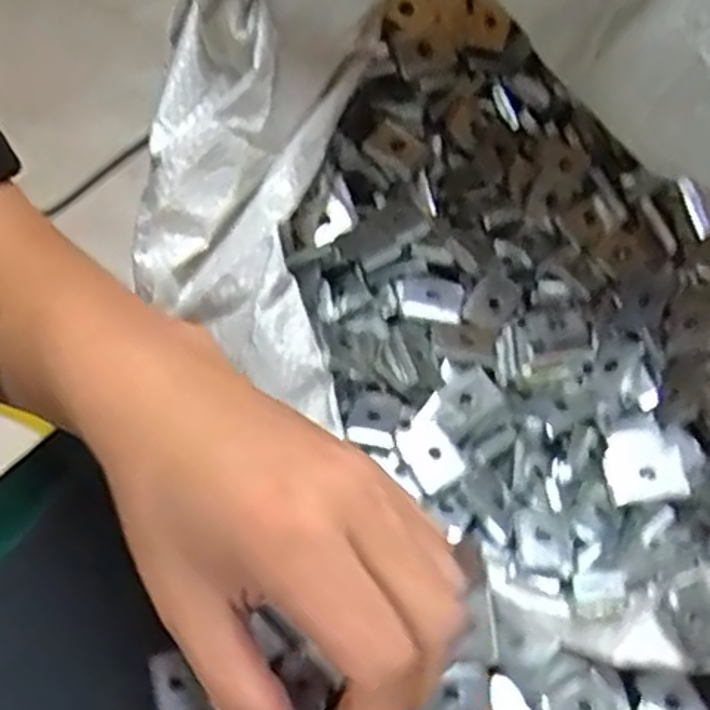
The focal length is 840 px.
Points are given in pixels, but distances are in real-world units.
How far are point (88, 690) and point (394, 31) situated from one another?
0.327 metres

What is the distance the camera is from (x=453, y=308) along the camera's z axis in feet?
1.286

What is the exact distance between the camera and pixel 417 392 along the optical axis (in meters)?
0.353

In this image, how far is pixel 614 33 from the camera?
1.039 ft

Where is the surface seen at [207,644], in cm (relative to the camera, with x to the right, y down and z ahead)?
(-4.3, 8.5, 23.3)

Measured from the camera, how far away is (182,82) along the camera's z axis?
0.366 meters

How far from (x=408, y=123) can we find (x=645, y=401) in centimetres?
17.6

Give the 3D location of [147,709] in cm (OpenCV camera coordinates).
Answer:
(-7.6, 12.8, 28.4)

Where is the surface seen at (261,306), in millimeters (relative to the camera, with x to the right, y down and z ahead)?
(-38, -16, 339)

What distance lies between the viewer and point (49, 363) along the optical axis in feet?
0.907

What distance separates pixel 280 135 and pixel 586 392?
0.174m

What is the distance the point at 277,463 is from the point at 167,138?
183 millimetres

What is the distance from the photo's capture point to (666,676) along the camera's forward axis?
0.295 metres

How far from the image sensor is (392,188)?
417mm

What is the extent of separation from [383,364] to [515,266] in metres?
0.093

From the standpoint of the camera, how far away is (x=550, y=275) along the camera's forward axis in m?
0.419

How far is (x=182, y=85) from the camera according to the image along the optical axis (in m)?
0.366
